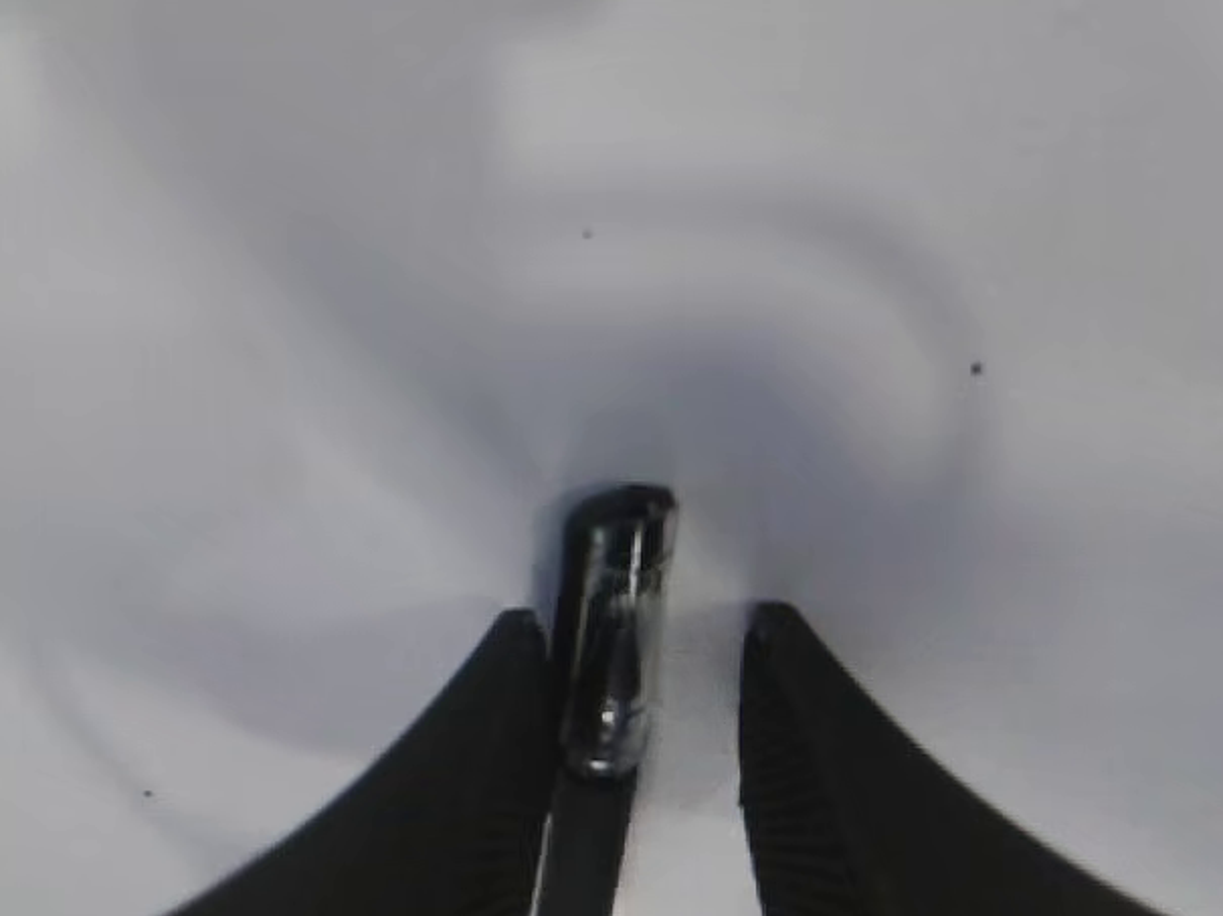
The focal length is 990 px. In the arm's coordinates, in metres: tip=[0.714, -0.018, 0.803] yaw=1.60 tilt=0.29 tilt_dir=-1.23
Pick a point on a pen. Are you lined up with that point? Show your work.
Pen: at (613, 662)
Where the gripper would land: (642, 637)
Offset right in the picture ≈ -0.001 m
Offset up in the picture ≈ 0.005 m (measured in the arm's xy plane; from this camera angle, the point appears below the landing spot)
Picture right, in the arm's axes = (cos(yaw), sin(yaw)) = (cos(1.60), sin(1.60)) = (-0.029, 1.000)
Picture up, in the arm's axes = (-sin(yaw), cos(yaw)) = (-1.000, -0.029)
Move = offset right × picture right + offset up × picture up = -0.001 × (-0.029, 1.000) + 0.005 × (-1.000, -0.029) = (-0.005, -0.001) m
Target = tip + move = (0.714, -0.018) + (-0.005, -0.001) = (0.709, -0.019) m
Length of the move = √((-0.005)² + (-0.001)²) = 0.005 m
Lined up (within 0.02 m)? 0.005 < 0.02, so yes
